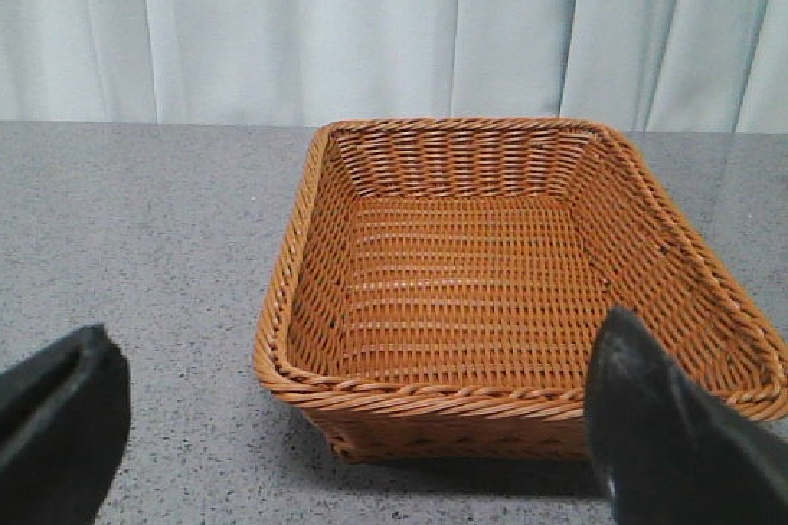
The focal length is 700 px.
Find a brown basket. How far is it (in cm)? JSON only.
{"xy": [461, 253], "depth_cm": 50.9}
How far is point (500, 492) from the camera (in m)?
0.331
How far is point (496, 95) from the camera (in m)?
0.745
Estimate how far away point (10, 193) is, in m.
0.614
